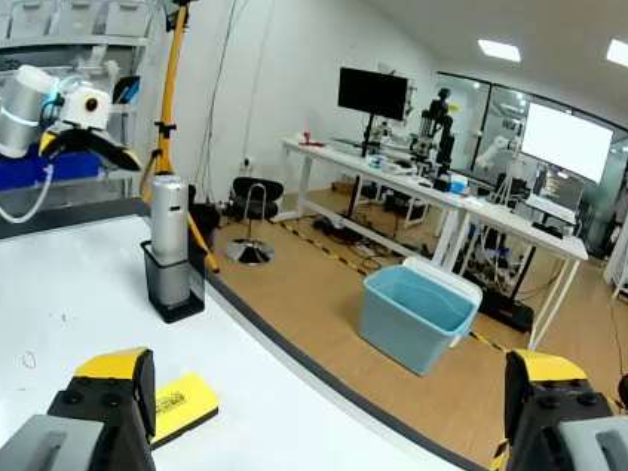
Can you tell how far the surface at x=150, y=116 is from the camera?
about 207.7 cm

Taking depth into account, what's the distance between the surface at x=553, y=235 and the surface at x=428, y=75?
about 450.4 cm

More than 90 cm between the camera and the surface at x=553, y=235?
yep

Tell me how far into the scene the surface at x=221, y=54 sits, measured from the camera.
about 231.0 cm

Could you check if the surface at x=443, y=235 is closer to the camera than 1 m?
nope

